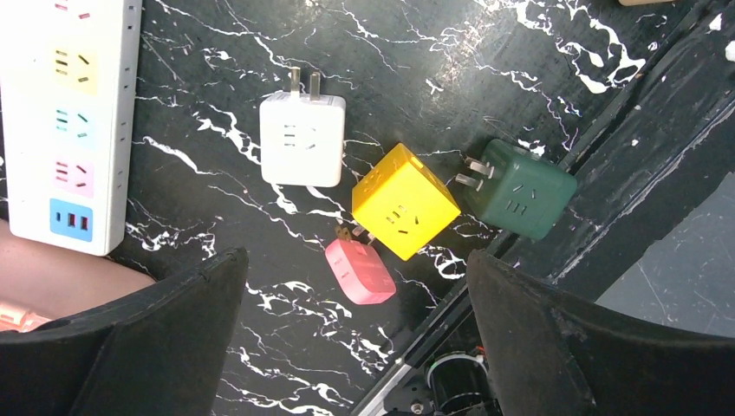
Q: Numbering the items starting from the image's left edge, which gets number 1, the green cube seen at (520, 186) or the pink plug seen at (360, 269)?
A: the pink plug
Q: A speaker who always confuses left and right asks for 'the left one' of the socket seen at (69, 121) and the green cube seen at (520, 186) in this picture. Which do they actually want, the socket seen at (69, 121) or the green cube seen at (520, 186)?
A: the green cube
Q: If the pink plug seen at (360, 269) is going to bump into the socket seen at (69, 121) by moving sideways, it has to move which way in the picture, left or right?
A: left
